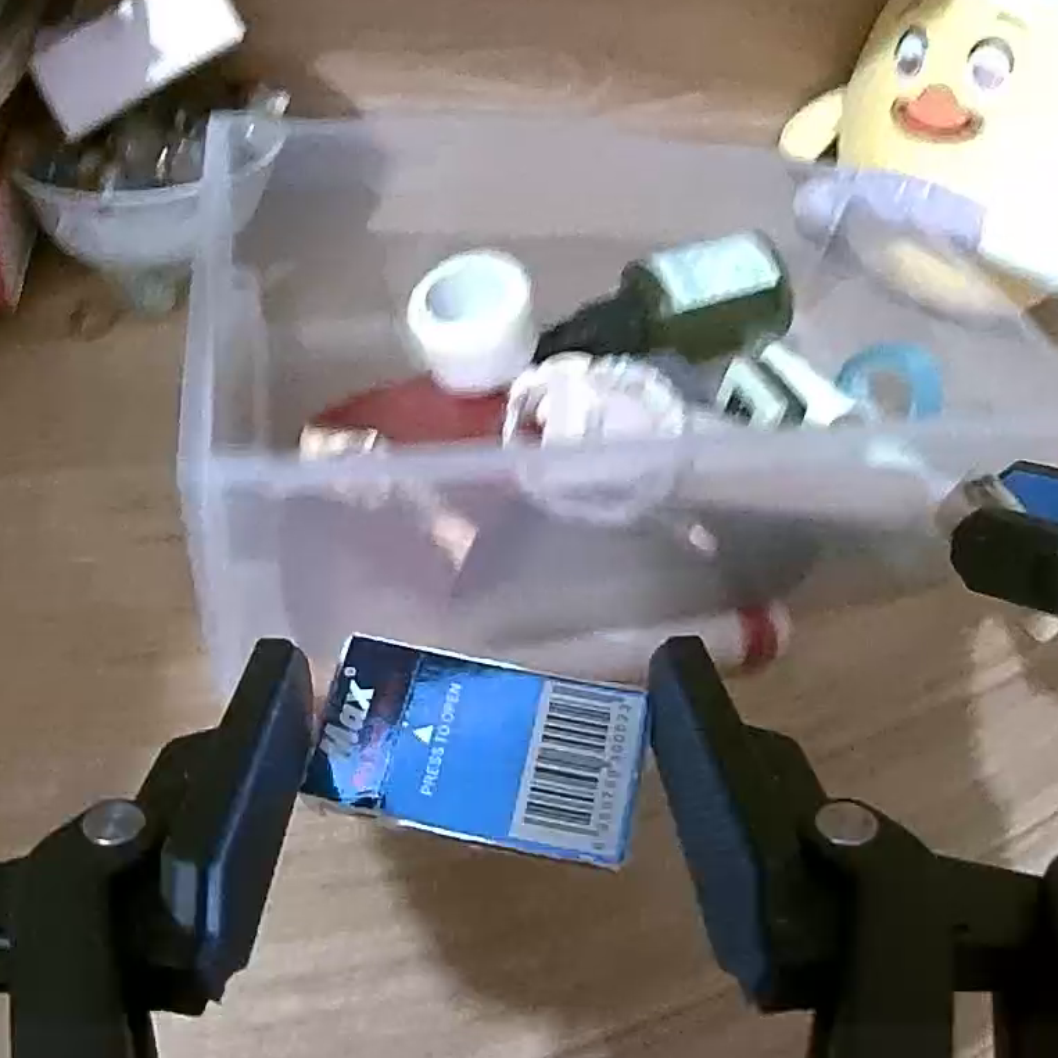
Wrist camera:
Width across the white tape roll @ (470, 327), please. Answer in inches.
1.5 inches
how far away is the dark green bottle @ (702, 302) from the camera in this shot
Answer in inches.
10.9 inches
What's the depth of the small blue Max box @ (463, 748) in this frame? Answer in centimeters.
11.0 centimeters
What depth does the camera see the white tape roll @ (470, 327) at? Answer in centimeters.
24.8 centimeters
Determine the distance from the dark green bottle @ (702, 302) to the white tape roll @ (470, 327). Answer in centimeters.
8.4 centimeters
